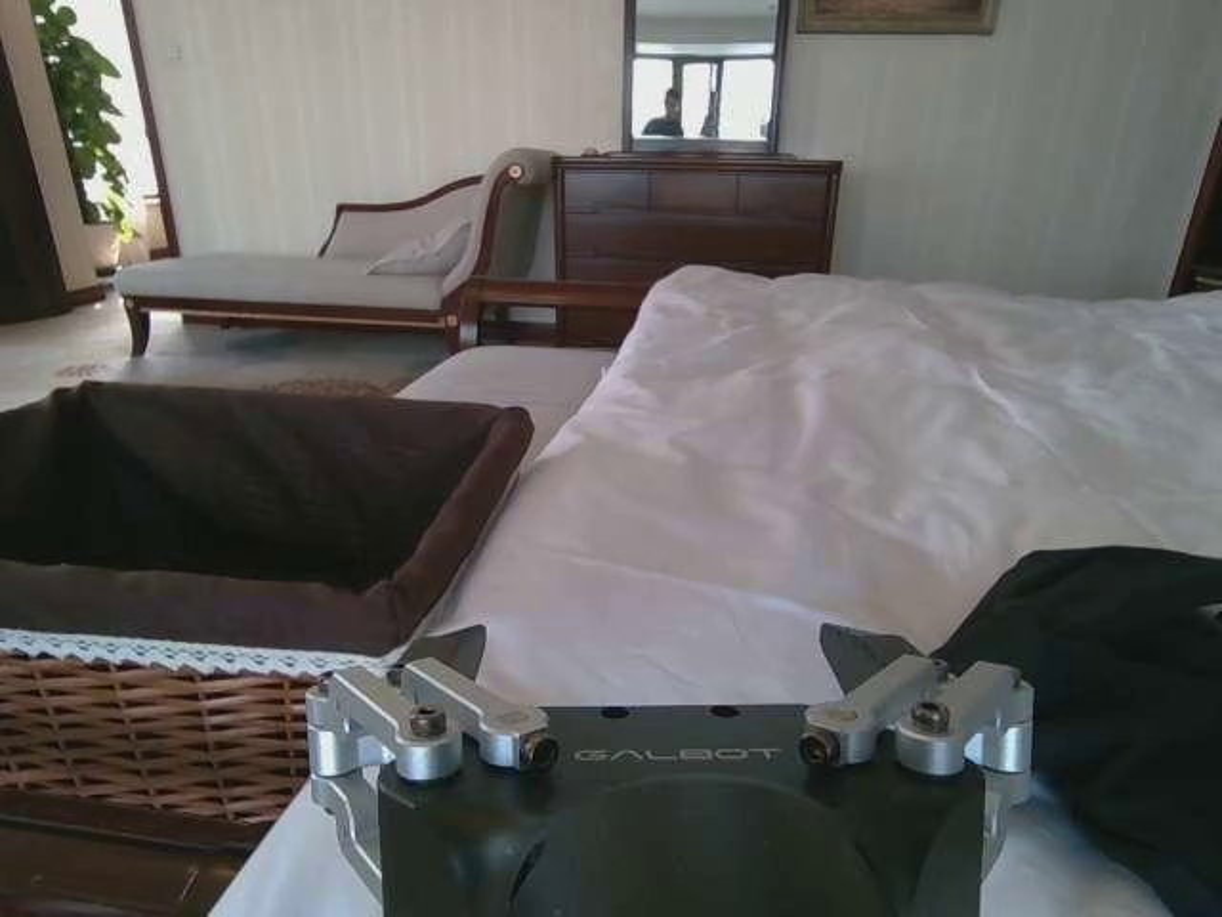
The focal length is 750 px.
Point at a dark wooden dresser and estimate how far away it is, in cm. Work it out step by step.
Location: (638, 218)
Edges: (556, 219), (833, 219)
Size in pixels = 833 - 556 = 277 px
Real size: about 109.1 cm
Depth = focal length * real size / size in pixels = 750 * 109.1 / 277 = 295.4 cm
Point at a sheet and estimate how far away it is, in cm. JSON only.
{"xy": [799, 453], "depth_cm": 65.3}
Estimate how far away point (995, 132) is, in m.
3.11
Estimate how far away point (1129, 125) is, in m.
3.04
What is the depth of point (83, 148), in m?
4.16
